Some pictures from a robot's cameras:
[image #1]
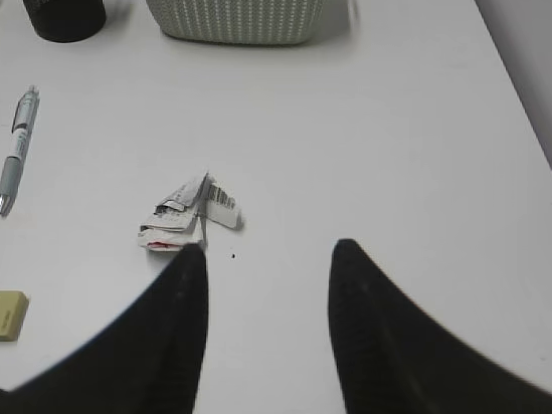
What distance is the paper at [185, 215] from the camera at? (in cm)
36.6

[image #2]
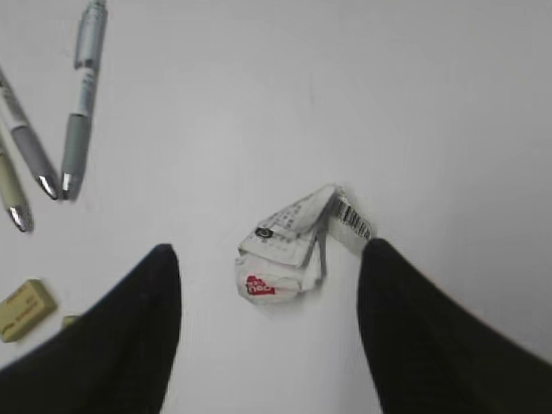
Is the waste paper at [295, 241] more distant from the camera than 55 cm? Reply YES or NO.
NO

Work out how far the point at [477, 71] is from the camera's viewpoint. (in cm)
28.8

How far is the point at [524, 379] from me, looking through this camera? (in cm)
6.9

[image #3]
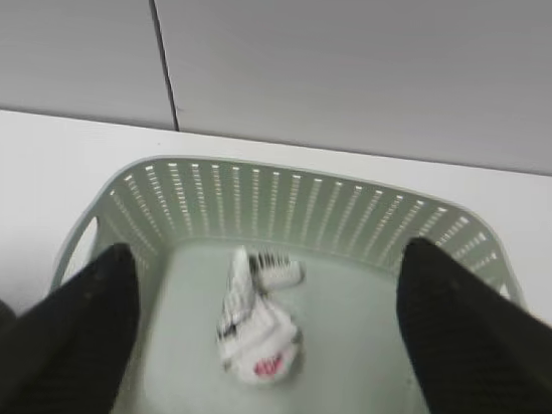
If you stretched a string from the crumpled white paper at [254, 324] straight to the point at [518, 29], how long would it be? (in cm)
21.1

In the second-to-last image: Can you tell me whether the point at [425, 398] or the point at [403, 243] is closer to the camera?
point at [425, 398]

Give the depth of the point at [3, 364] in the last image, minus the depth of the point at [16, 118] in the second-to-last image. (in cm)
-23.8

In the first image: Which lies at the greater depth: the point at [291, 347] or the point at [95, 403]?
point at [291, 347]

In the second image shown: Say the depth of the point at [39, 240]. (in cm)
29.9

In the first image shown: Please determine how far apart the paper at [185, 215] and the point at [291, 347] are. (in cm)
12.0

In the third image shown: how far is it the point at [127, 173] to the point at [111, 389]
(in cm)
16.6

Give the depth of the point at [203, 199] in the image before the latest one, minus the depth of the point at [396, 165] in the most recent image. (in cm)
-7.3

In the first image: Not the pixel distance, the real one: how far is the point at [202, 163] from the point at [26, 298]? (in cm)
16.2

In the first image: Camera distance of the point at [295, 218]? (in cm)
38.5

